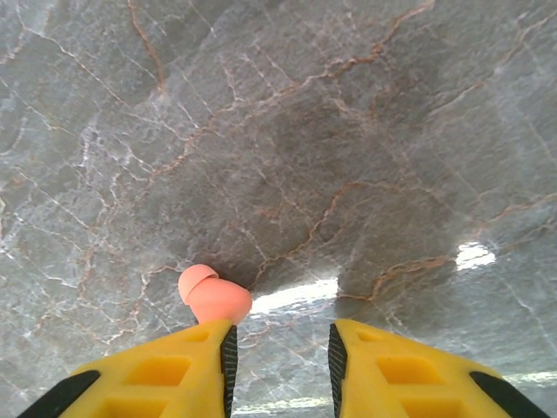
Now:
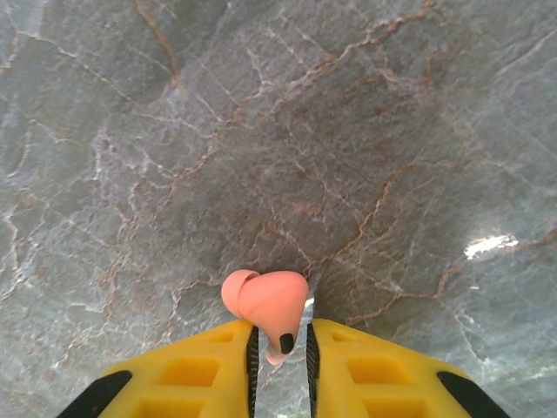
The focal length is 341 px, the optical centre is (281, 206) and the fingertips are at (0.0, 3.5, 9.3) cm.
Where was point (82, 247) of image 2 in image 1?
[63, 226]
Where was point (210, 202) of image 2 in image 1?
[182, 197]
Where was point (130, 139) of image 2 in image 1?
[116, 134]
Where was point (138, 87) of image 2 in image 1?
[128, 90]
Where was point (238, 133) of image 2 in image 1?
[212, 140]
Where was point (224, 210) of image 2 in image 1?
[194, 205]
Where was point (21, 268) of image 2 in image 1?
[4, 240]
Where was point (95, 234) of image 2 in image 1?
[77, 215]
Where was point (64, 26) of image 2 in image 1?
[67, 29]
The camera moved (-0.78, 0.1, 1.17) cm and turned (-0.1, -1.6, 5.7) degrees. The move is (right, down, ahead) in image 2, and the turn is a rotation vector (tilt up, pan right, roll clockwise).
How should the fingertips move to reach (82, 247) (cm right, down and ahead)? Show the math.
Same point in image 1: (63, 226)
Lens distortion: small
With the camera's turn undone = (63, 226) rotated by (0.1, 1.6, -5.7) degrees = (79, 246)
Parallax in x = 79 - 82 = -3 px, too small to triangulate
Depth ≈ 10.5 cm
Right of the camera = (x - centre x) × depth / focal length = (82 - 281) × 10.5 / 341 = -6.1 cm
Down from the camera = (y - centre y) × depth / focal length = (247 - 206) × 10.5 / 341 = 1.3 cm
From the fingertips = (right, down, depth) - fingertips = (-6.1, 1.3, 10.5) - (0.0, 3.5, 9.3) = (-6.1, -2.2, 1.2) cm
Between the fingers? no
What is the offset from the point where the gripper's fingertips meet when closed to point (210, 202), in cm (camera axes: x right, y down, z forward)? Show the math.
Same point in image 1: (182, 197)
Lens distortion: small
With the camera's turn undone = (182, 197) rotated by (0.1, 1.6, -5.7) degrees = (192, 206)
Parallax in x = 192 - 210 = -18 px
Pixels from centre = 192 - 281 = -89 px
Depth = (focal length × move right - pixels from centre × move ahead) / parallax = (341 × (-0.78) - (-89) × 1.17) / (-18) = (-265.98 - (-104.13)) / (-18) = -161.85 / (-18) = 9.0 cm
Right of the camera = (x - centre x) × depth / focal length = (210 - 281) × 9.0 / 341 = -1.9 cm
Down from the camera = (y - centre y) × depth / focal length = (202 - 206) × 9.0 / 341 = -0.1 cm
From the fingertips = (right, down, depth) - fingertips = (-1.9, -0.1, 9.0) - (0.0, 3.5, 9.3) = (-1.9, -3.6, -0.3) cm
Between the fingers? no
